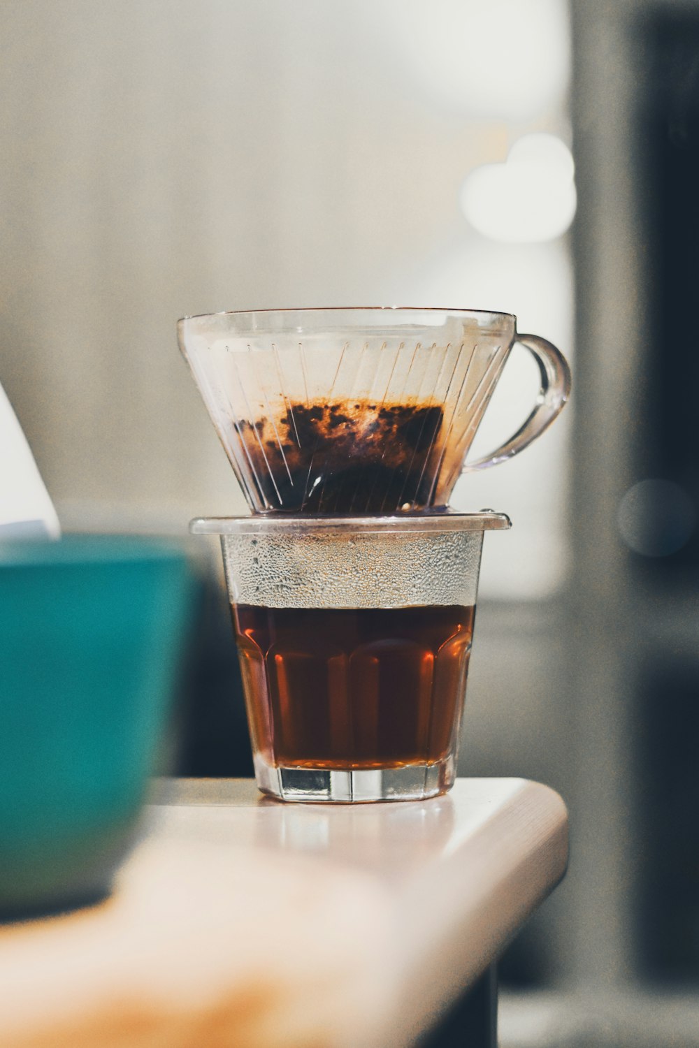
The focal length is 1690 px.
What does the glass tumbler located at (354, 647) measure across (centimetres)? approximately 8.9 centimetres
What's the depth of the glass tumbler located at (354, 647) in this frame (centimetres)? approximately 52.8 centimetres
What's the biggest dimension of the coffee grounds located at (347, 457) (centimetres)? approximately 6.2 centimetres
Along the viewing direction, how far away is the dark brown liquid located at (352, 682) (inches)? approximately 20.9 inches
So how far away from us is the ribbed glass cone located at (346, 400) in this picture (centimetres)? approximately 53.7 centimetres
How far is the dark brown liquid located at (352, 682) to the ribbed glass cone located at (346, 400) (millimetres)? approximately 89 millimetres
